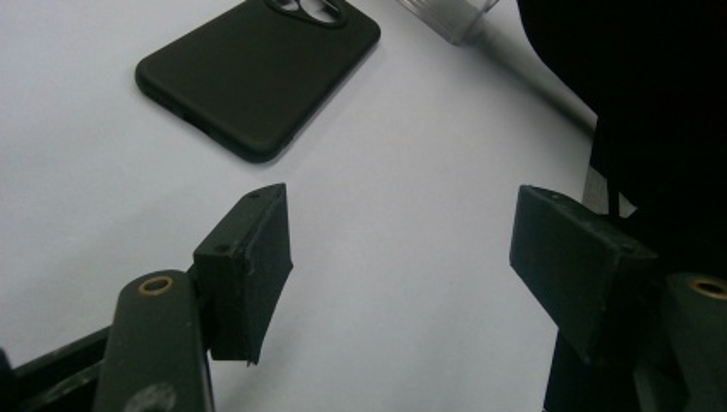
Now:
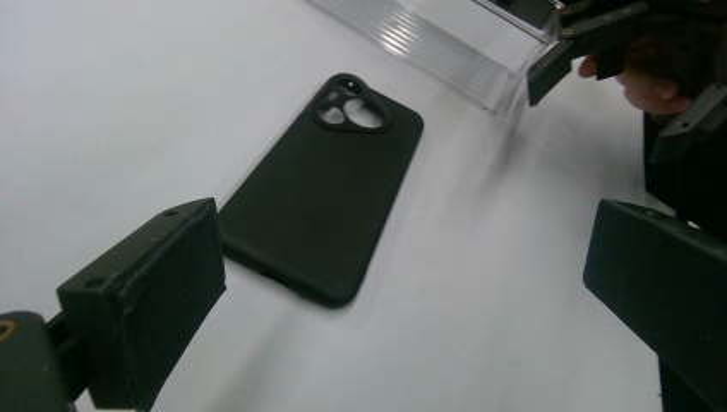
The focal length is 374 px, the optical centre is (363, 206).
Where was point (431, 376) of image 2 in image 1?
[342, 238]
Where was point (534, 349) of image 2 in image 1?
[452, 238]
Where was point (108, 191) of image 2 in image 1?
[31, 16]
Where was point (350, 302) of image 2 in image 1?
[272, 160]
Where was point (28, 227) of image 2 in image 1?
out of view
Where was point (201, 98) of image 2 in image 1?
out of view
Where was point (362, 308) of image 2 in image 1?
[284, 168]
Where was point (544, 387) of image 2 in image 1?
[455, 270]
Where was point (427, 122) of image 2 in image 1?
[385, 34]
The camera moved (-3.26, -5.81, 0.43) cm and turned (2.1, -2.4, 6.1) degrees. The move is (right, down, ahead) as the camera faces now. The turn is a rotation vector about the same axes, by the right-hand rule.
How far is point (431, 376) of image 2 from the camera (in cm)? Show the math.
Match in image 1: (342, 238)
Lens distortion: small
With the camera's turn undone = (342, 238) rotated by (-2.1, 2.4, -6.1) degrees = (362, 253)
Shift in y = 253 − 376 = -123 px
Pixels from centre = 253 − 206 = 47 px
Depth = (focal length × move down − pixels from centre × move ahead) ÷ shift = (374 × (-5.81) − 47 × 0.43) ÷ (-123) = (-2172.94 − 20.21) ÷ (-123) = -2193.15 ÷ (-123) = 17.8 cm
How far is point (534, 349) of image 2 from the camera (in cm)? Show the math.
Match in image 1: (452, 238)
Lens distortion: small
With the camera's turn undone = (452, 238) rotated by (-2.1, 2.4, -6.1) degrees = (473, 242)
Shift in y = 242 − 349 = -107 px
Pixels from centre = 242 − 206 = 36 px
Depth = (focal length × move down − pixels from centre × move ahead) ÷ shift = (374 × (-5.81) − 36 × 0.43) ÷ (-107) = (-2172.94 − 15.48) ÷ (-107) = -2188.42 ÷ (-107) = 20.5 cm
